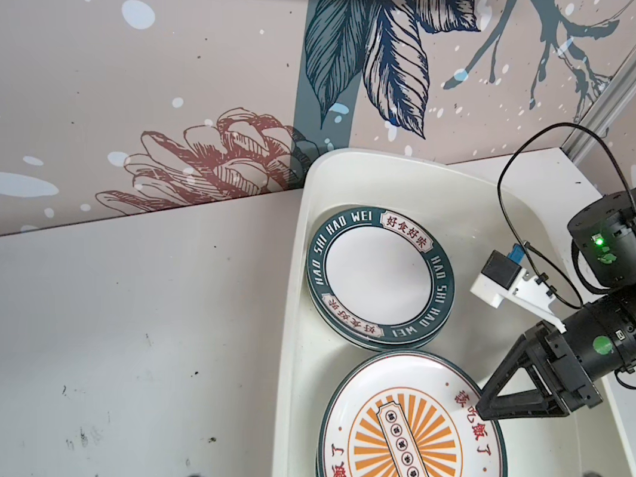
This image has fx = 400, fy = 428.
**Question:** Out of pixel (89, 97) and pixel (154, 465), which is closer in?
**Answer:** Pixel (154, 465)

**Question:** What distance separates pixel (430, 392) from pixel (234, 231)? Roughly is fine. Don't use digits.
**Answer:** Twenty-nine centimetres

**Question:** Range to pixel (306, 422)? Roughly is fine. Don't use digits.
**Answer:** Thirty-eight centimetres

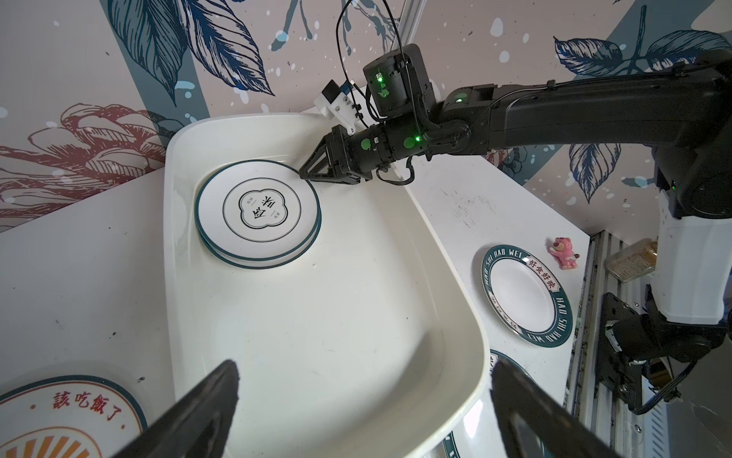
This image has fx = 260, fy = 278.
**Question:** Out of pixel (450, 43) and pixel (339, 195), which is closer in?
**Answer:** Pixel (339, 195)

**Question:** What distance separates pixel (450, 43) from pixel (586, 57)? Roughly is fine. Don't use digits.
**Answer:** Thirty centimetres

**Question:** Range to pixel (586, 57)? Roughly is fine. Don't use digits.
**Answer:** Fifty-three centimetres

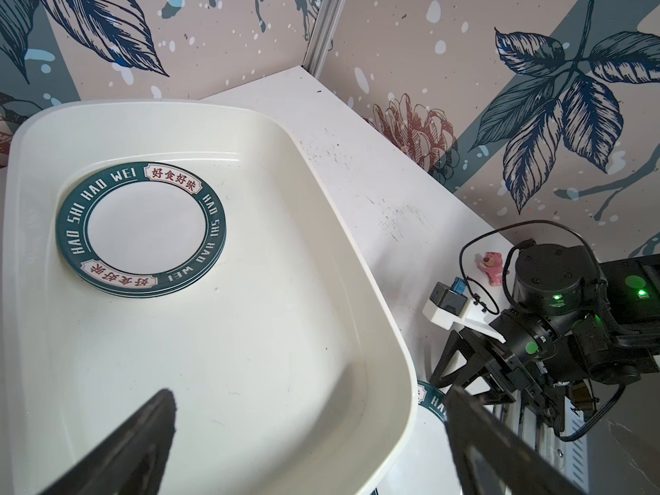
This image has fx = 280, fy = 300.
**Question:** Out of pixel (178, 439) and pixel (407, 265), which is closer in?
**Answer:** Pixel (178, 439)

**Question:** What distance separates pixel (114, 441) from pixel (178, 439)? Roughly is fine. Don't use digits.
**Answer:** Twenty-six centimetres

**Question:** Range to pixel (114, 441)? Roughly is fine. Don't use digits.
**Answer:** Seven centimetres

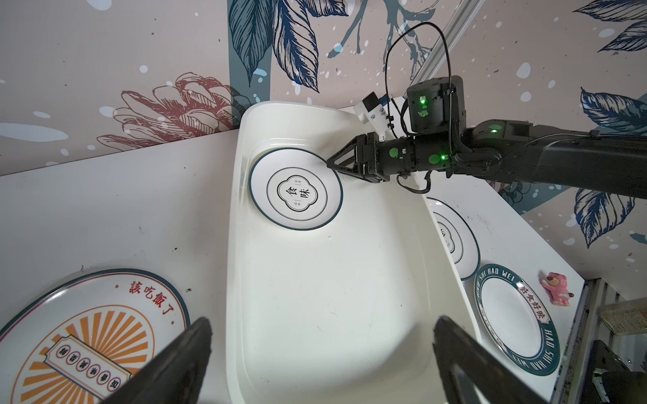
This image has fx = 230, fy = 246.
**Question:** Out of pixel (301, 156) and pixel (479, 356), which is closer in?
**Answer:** Pixel (479, 356)

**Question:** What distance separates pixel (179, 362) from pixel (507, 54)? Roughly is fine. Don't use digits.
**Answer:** Eighty-six centimetres

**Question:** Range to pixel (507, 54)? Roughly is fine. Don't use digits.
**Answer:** Sixty centimetres

